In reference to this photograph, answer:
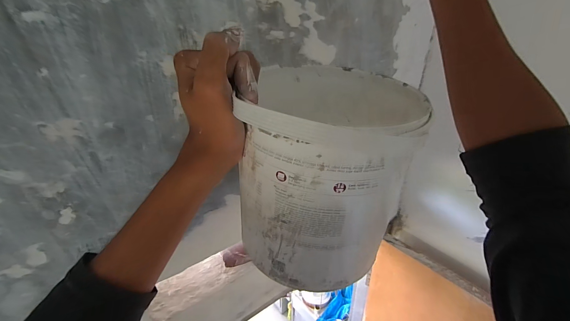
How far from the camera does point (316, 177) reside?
20.7cm

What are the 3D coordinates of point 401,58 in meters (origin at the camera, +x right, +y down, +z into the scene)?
(0.239, -0.211, 0.552)

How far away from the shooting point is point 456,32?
0.926ft

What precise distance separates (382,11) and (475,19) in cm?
24.2

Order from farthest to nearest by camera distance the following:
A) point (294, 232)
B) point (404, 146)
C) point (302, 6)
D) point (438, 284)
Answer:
point (438, 284) → point (302, 6) → point (294, 232) → point (404, 146)

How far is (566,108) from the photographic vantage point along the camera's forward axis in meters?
0.46

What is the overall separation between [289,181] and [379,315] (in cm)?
87.1

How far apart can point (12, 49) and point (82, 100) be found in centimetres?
5.9

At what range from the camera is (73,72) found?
0.25 m

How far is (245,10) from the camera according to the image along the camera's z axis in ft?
1.08

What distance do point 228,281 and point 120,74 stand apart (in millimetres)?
369

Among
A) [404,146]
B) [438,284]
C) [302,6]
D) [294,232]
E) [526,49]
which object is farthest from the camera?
[438,284]

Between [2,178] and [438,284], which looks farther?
[438,284]

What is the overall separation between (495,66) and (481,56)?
0.057 ft

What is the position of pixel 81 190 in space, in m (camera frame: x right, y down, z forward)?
(-0.222, 0.033, 0.292)

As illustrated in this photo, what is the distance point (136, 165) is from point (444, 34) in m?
0.38

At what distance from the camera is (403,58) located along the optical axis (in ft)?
1.82

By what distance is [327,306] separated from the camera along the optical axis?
6.808 feet

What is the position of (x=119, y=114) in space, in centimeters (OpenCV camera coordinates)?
(-17.8, -4.9, 28.8)

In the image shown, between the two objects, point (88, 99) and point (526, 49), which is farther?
point (526, 49)

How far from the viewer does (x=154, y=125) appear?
31.4 cm

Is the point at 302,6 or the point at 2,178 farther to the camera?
the point at 302,6

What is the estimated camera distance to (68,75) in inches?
9.81
